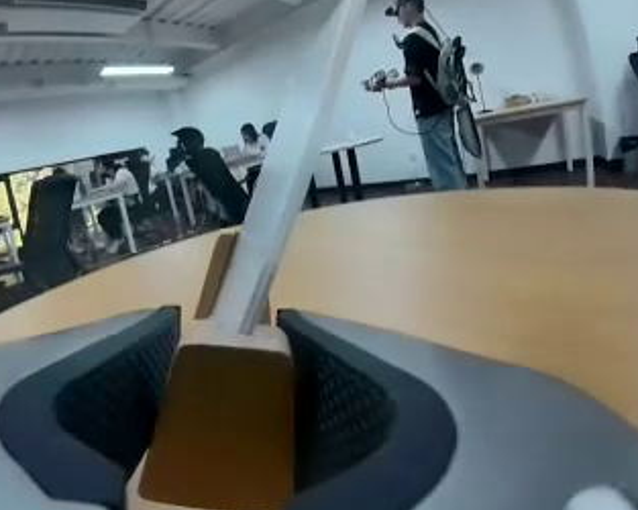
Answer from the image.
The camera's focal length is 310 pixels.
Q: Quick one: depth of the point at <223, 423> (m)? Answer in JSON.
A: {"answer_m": 0.09}
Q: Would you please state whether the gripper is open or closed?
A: The gripper's fingers are apart, with a brown and pale object between them.
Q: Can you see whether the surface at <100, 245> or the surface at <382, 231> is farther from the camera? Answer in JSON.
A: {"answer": "surface at <100, 245>"}
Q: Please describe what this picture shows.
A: A gripper with dark, textured fingers is positioned at a light wooden table around a brown and pale object with a long whitish bar rising from it, while people sit and stand among desks in a white-walled room behind.
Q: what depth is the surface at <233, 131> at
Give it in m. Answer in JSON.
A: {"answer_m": 4.82}
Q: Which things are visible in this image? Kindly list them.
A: Gripper fingers, wooden table, brown and pale object, long whitish bar, people, backpack, desks, chairs, lamp, ceiling light
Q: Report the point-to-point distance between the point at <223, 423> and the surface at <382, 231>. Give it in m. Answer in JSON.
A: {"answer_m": 0.45}
